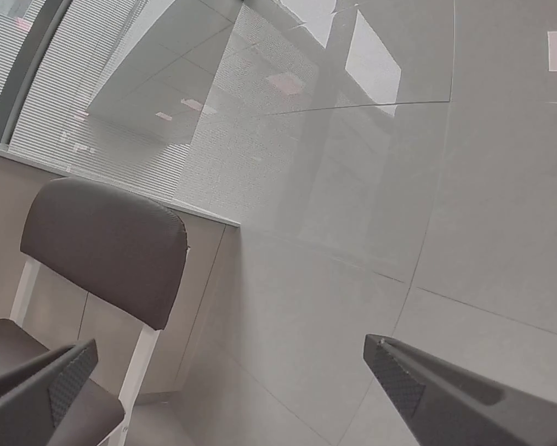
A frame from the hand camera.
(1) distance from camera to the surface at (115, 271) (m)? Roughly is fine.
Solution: approximately 0.44 metres
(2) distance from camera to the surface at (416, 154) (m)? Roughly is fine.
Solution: approximately 0.58 metres
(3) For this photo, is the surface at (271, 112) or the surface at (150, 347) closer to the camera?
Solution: the surface at (150, 347)
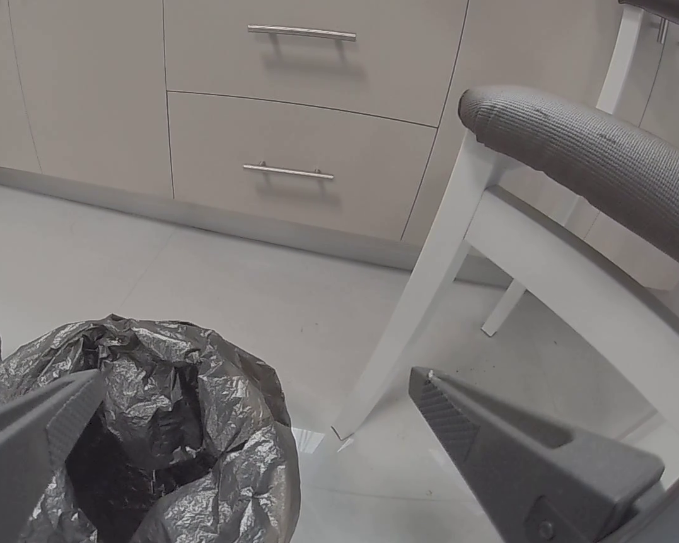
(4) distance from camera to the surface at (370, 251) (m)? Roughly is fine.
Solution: approximately 0.72 metres
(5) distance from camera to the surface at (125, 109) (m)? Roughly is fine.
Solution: approximately 0.45 metres
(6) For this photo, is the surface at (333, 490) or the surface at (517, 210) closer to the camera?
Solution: the surface at (517, 210)
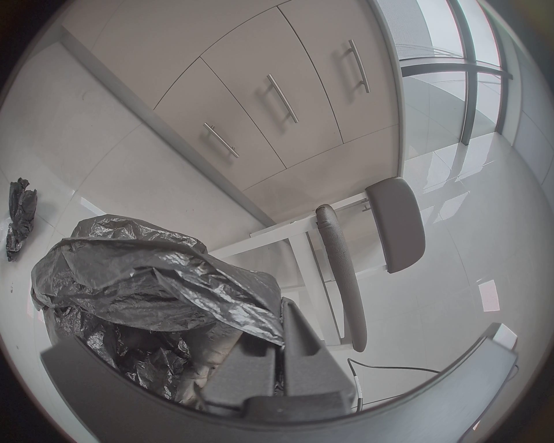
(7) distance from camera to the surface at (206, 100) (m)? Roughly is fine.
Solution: approximately 0.32 metres
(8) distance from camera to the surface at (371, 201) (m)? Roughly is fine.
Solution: approximately 0.54 metres
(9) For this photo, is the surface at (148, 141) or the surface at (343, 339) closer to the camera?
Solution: the surface at (343, 339)
